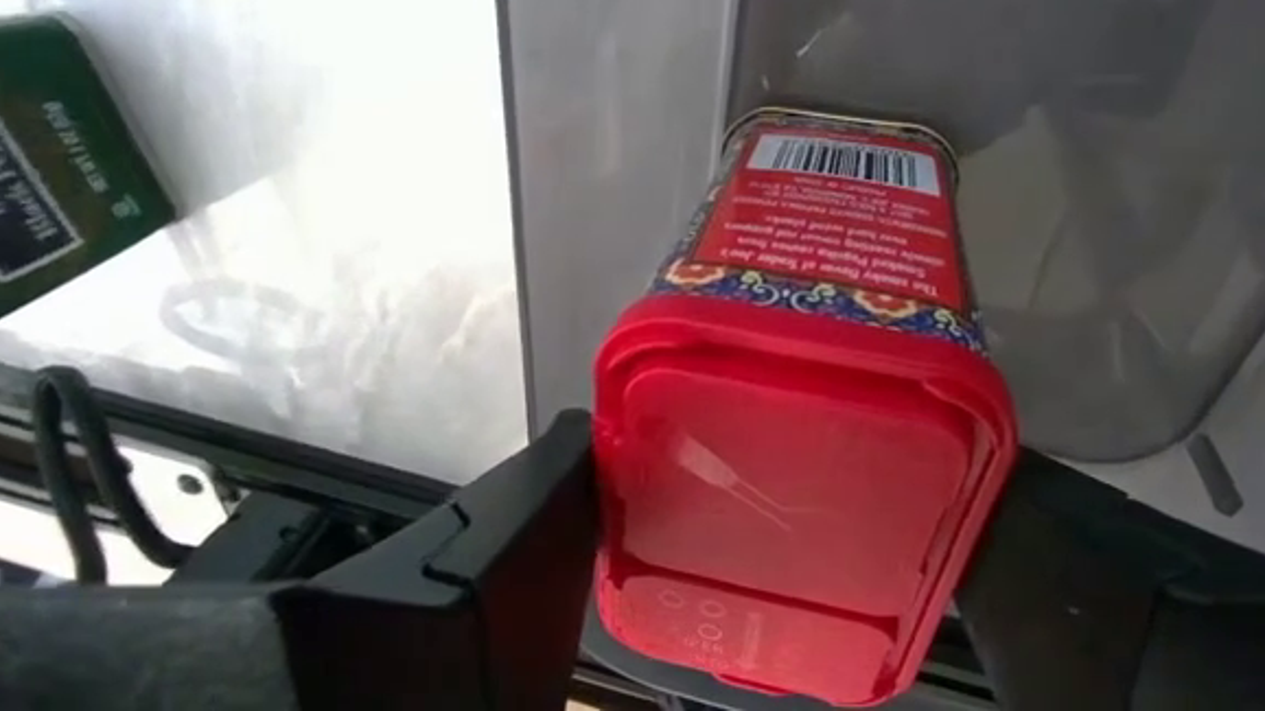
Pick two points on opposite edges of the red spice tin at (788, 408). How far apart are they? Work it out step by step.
Real size ≈ 4.4 cm
Edges: (594, 408), (1012, 408)
Apparent size = 1012 − 594 = 418 px
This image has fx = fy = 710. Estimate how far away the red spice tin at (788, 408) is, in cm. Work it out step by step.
Distance from the camera = focal length × real size / apparent size = 710 × 4.4 / 418 = 7.5 cm
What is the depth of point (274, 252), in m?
0.217
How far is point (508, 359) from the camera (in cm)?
22.3
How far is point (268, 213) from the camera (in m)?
0.208
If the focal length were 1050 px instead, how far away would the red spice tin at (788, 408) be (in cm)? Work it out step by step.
Distance from the camera = focal length × real size / apparent size = 1050 × 4.4 / 418 = 11.1 cm
